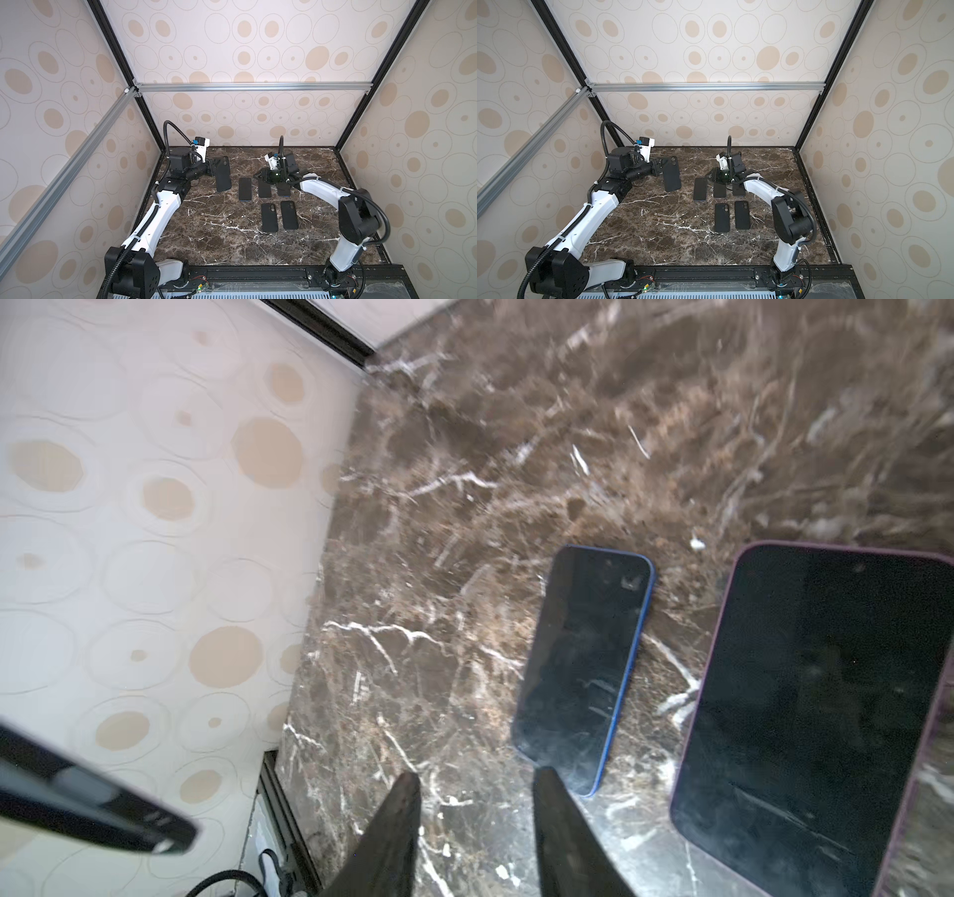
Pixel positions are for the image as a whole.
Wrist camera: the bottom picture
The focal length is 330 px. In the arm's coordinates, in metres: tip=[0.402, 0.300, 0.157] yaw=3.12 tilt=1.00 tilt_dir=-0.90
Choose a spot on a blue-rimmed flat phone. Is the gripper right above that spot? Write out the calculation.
Blue-rimmed flat phone: at (583, 671)
Going straight down, the gripper lands at: (649, 733)
Error right in the picture ≈ -0.034 m
Error up in the picture ≈ 0.034 m
Picture right, in the arm's axes = (cos(yaw), sin(yaw)) = (cos(3.12), sin(3.12)) = (-1.000, 0.022)
Picture up, in the arm's axes = (-sin(yaw), cos(yaw)) = (-0.022, -1.000)
Move = error right · picture right + error up · picture up = -0.034 · (-1.000, 0.022) + 0.034 · (-0.022, -1.000) = (0.033, -0.035) m
New position = tip + move = (0.402, 0.300) + (0.033, -0.035) = (0.435, 0.265) m
Distance to move = √(0.033² + (-0.035)²) = 0.048 m
Lined up (within 0.02 m)? 0.048 ≥ 0.02, so no
